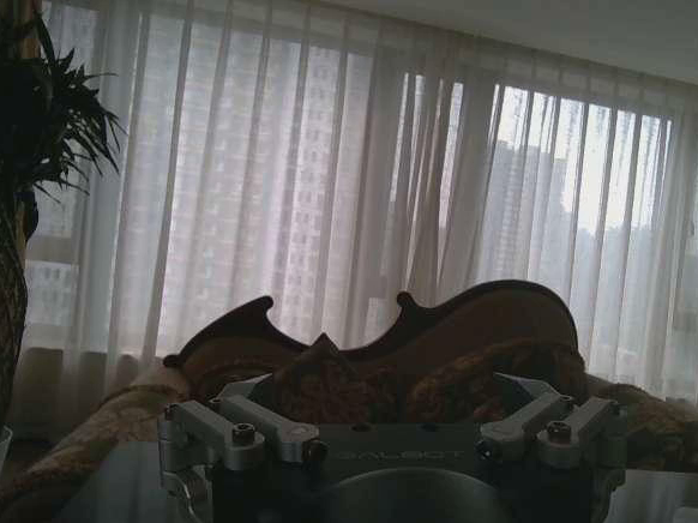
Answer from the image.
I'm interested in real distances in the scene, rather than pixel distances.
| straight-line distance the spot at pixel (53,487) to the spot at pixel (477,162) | 2.3 meters |
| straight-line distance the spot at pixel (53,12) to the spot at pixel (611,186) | 3.0 meters |
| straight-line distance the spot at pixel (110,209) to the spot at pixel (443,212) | 1.7 meters |
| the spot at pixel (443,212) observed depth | 2.5 meters |
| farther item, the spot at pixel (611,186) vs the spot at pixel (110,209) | The spot at pixel (611,186) |
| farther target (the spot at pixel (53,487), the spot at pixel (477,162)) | The spot at pixel (477,162) |
